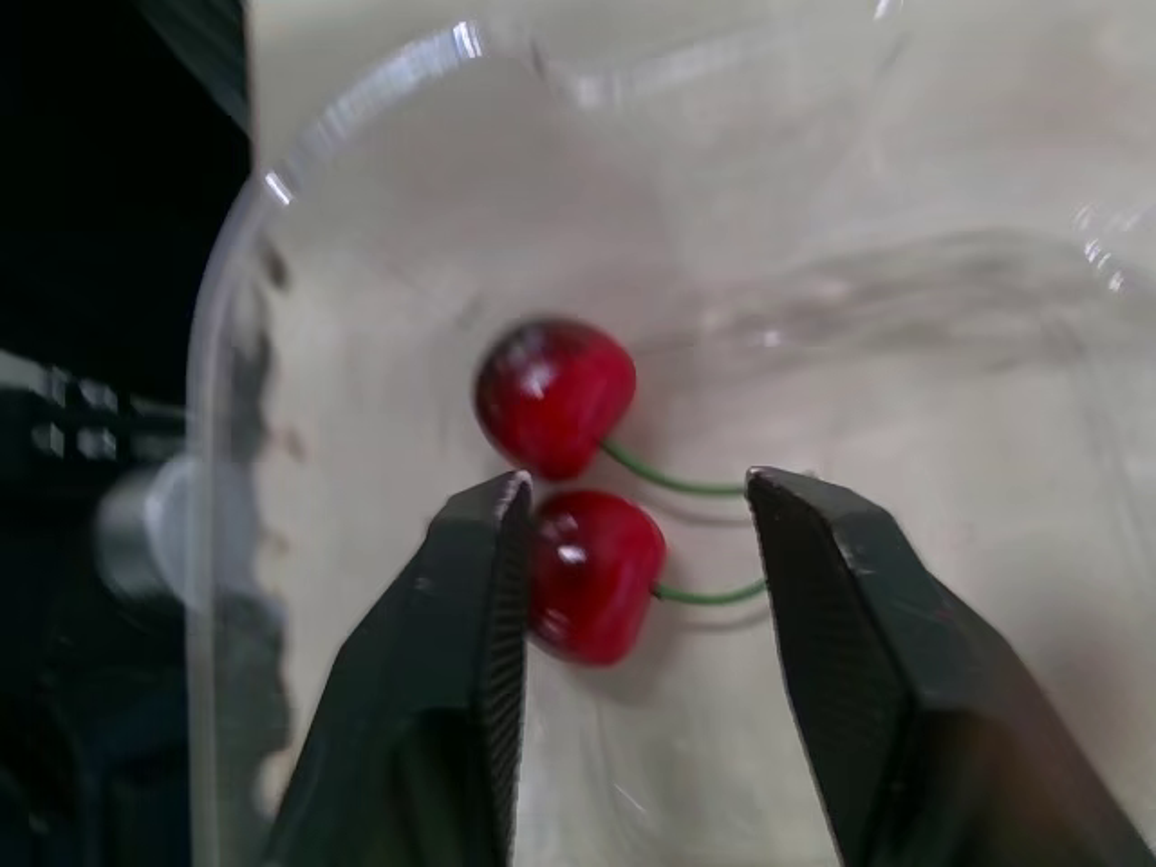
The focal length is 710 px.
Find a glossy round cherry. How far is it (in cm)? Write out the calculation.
Pixel: (600, 550)
Edges: (582, 662), (606, 494)
Size in pixels = sqrt((606 - 582)**2 + (662 - 494)**2) = 170 px
Physical size ~ 3.1 cm
Depth = focal length * physical size / size in pixels = 710 * 3.1 / 170 = 12.9 cm
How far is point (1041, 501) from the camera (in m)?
0.126
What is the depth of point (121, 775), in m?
0.292
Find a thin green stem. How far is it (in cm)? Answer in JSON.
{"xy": [699, 488], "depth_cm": 14.4}
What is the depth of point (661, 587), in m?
0.140
